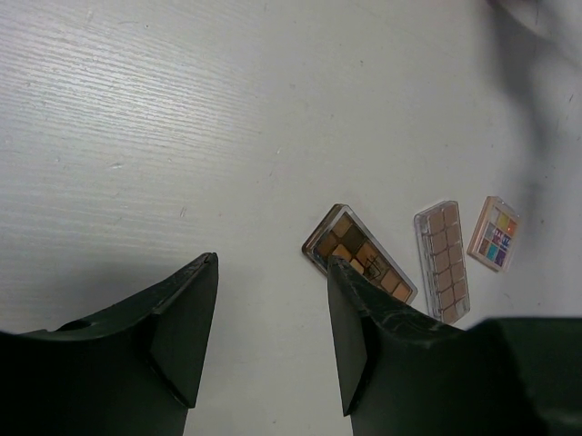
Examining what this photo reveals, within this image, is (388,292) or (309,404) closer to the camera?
(309,404)

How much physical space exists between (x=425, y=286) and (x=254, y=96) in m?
0.252

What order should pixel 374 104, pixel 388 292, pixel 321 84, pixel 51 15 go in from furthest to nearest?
pixel 388 292 > pixel 374 104 > pixel 321 84 > pixel 51 15

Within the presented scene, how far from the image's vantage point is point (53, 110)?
19.6 centimetres

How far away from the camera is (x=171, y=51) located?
22.1 centimetres

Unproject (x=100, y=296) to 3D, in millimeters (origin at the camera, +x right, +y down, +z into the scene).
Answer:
(-113, 46, 219)

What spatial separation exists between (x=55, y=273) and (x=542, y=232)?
54.3 cm

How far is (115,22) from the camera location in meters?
0.205

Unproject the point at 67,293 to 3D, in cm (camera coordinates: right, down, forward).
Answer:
(-12.9, 4.3, 21.0)

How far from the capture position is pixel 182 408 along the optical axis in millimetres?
100

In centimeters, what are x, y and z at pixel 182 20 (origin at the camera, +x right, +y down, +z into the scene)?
(-6.4, -12.6, 22.2)

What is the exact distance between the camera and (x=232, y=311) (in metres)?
0.264

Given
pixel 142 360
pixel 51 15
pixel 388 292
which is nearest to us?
pixel 142 360

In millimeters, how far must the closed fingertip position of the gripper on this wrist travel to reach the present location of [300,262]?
140

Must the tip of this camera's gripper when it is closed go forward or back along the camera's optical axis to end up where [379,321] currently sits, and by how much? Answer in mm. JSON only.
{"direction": "back", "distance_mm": 70}

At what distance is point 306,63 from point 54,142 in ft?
0.583

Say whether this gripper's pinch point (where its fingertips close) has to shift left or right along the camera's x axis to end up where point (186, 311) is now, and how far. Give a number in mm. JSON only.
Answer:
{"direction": "left", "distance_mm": 23}

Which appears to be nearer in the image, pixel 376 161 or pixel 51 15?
pixel 51 15

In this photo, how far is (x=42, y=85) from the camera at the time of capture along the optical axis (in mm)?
192

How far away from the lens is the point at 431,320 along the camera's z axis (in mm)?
81

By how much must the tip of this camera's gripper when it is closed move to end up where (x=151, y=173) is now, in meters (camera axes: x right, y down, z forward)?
(-0.078, -0.047, 0.075)

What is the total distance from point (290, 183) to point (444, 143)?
18.0 centimetres

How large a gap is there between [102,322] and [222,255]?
178 mm

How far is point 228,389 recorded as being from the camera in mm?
271

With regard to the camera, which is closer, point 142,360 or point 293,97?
point 142,360

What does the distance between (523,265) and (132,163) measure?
0.473 metres

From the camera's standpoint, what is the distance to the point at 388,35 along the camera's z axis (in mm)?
302
